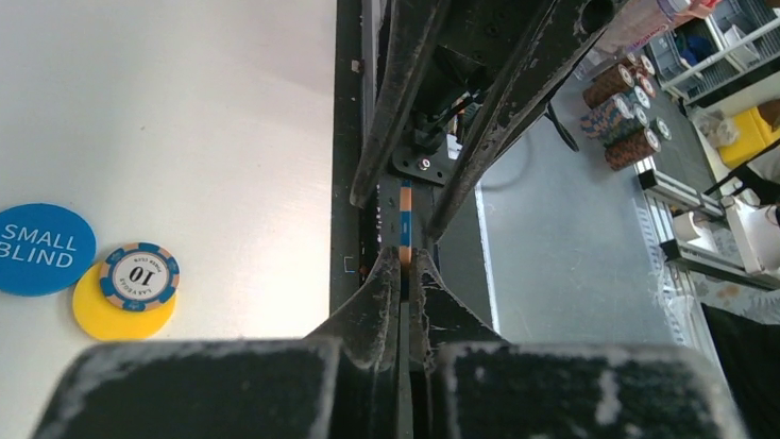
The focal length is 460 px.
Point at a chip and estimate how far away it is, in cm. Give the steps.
Location: (138, 271)
Opposite edges: (139, 242), (139, 310)
Size in pixels = 310 − 242 = 68 px
Real size ≈ 3.9 cm
Distance from the camera = focal length × real size / size in pixels = 460 × 3.9 / 68 = 26.4 cm
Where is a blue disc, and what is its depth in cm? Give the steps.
Location: (35, 241)
Opposite edges: (28, 204), (39, 295)
Size in pixels = √((39 − 28)² + (295 − 204)²) = 92 px
Real size ≈ 4.9 cm
Distance from the camera = focal length × real size / size in pixels = 460 × 4.9 / 92 = 24.5 cm
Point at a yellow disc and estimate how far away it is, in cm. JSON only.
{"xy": [106, 323], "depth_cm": 24.3}
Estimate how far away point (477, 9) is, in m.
0.126
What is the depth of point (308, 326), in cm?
31.6
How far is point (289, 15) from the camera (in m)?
0.418
